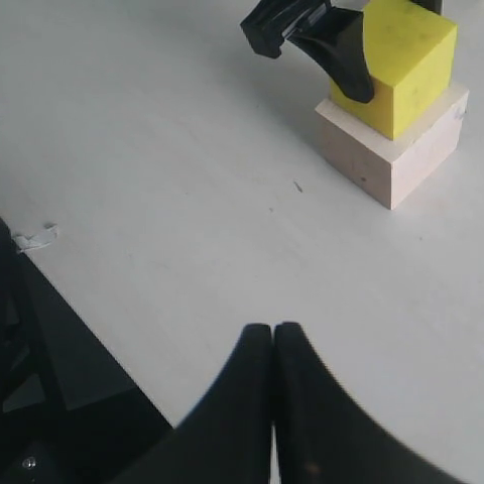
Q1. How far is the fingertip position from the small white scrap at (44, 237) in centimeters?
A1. About 42.7 cm

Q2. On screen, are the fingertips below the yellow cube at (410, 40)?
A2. Yes

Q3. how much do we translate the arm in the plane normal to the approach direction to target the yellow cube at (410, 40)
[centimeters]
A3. 9.1 cm right and 7.1 cm up

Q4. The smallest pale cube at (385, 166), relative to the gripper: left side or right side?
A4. Right

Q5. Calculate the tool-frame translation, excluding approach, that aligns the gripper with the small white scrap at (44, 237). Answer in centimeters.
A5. 21.4 cm left and 11.0 cm down

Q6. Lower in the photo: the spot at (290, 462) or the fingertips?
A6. The spot at (290, 462)

